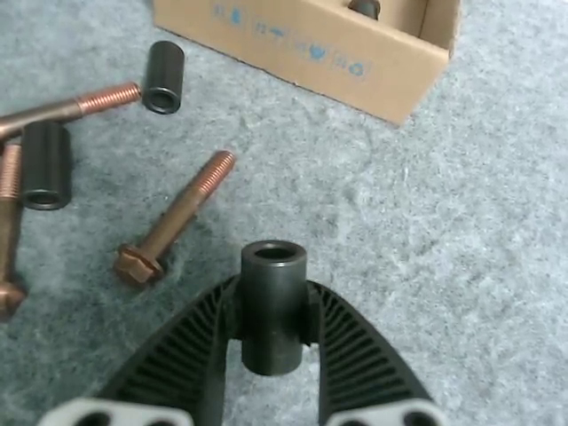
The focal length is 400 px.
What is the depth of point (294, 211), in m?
0.190
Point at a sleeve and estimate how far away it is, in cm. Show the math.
Position in the image: (274, 337)
Edge pixels: (274, 240), (274, 375)
Size in the image = 375 - 240 = 135 px
Real size ≈ 4.0 cm
Depth = focal length * real size / size in the image = 400 * 4.0 / 135 = 11.9 cm
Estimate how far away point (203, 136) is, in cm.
19.8
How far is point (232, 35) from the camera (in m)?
0.211
